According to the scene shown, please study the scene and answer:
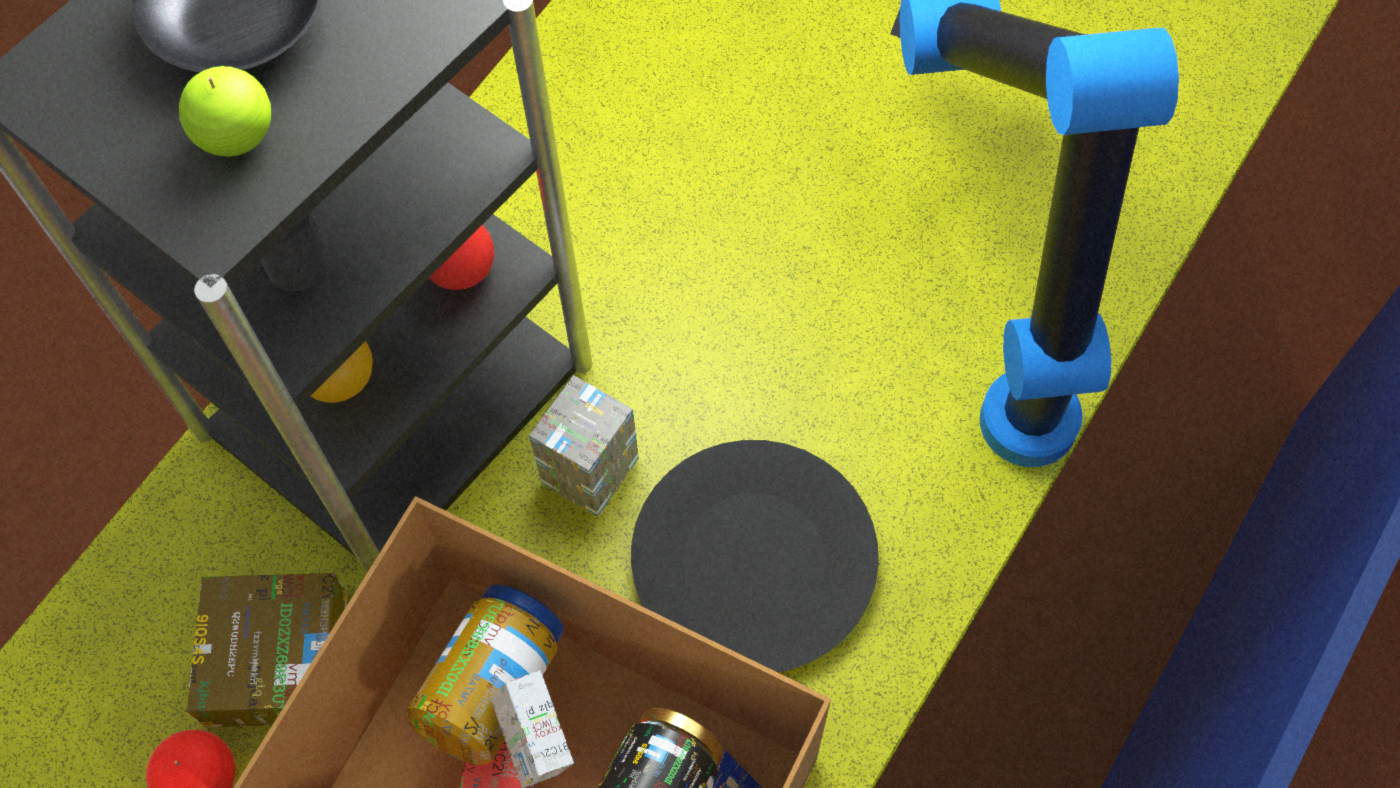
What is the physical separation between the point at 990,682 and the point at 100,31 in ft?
5.77

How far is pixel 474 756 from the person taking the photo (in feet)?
4.54

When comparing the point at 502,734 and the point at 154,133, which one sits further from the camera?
the point at 502,734

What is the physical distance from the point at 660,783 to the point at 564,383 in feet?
1.64

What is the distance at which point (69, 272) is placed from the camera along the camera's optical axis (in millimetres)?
2837

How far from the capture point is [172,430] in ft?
8.87

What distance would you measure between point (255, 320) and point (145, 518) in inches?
17.99

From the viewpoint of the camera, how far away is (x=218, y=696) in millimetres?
1490

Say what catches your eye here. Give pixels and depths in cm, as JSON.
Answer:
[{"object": "plate", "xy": [757, 551], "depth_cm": 160.6}, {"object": "box", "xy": [531, 729], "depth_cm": 129.8}]

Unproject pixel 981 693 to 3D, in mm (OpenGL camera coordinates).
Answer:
(437, -465, -2493)

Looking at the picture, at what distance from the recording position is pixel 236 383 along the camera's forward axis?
4.805ft

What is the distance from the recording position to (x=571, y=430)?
1535 mm

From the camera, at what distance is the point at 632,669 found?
155.2 centimetres

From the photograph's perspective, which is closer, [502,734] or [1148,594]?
[502,734]

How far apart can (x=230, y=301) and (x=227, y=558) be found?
1.989ft

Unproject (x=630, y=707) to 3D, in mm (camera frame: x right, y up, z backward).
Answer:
(-67, -301, -1541)

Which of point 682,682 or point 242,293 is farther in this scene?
point 682,682

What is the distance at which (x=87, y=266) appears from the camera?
134.5cm
